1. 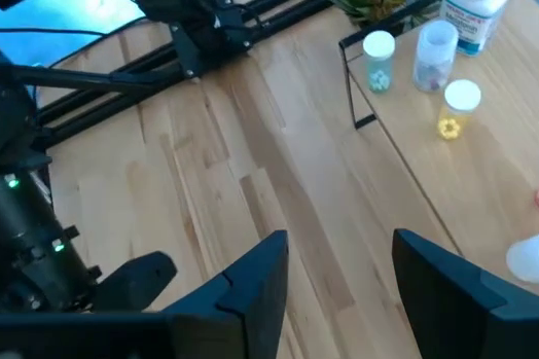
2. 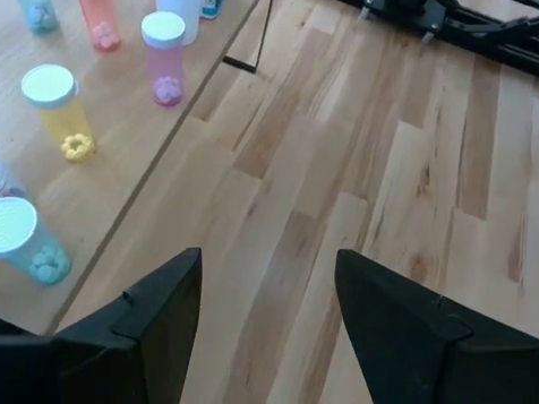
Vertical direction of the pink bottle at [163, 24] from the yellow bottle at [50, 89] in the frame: up
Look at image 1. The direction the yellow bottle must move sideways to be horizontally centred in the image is left.
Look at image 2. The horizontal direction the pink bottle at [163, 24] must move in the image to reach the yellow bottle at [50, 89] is left.
